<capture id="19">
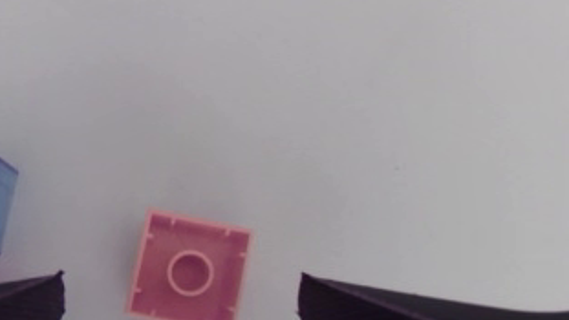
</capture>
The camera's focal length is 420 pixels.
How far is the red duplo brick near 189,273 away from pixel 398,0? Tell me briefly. 16.1 cm or so.
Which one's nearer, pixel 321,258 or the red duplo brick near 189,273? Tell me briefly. Closer: the red duplo brick near 189,273
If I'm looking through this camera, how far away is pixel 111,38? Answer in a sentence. Its depth is about 14.7 cm.
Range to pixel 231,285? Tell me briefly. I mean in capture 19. About 11.5 cm from the camera.
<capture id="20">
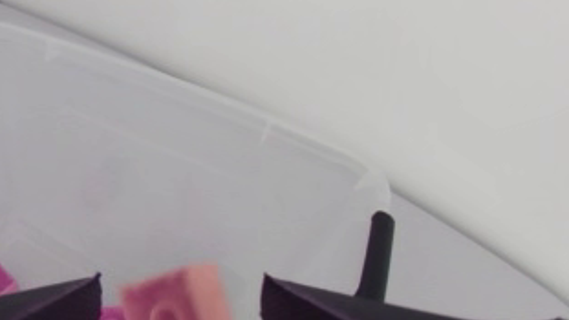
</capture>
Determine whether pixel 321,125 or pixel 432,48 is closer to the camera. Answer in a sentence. Pixel 432,48 is closer.
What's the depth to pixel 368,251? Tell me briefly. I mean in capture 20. Around 16.5 cm.
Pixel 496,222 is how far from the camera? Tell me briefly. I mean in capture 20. Roughly 47.4 cm from the viewpoint.
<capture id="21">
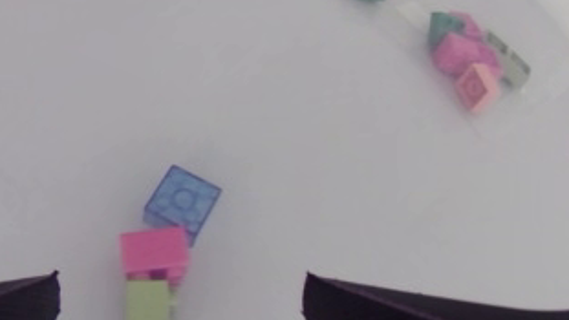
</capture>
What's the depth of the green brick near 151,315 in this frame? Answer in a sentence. The camera is 16.9 cm from the green brick near 151,315.
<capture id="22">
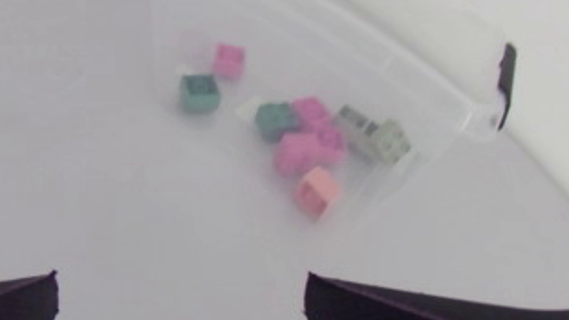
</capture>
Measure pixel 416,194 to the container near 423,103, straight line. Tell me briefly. About 22.0 cm apart.
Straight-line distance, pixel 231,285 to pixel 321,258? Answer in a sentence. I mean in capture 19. It comes to 4.2 cm.
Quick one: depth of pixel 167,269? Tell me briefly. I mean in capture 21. 18.5 cm from the camera.
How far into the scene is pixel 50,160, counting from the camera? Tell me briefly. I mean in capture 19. Roughly 12.9 cm.
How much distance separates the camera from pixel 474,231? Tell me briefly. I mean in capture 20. About 49.2 cm.
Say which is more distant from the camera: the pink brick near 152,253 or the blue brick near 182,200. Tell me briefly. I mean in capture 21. The blue brick.
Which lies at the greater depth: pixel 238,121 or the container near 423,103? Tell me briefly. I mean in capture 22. Pixel 238,121, by depth.
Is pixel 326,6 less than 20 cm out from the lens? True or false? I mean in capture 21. False
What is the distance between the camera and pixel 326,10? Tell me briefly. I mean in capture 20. Approximately 43.0 cm.
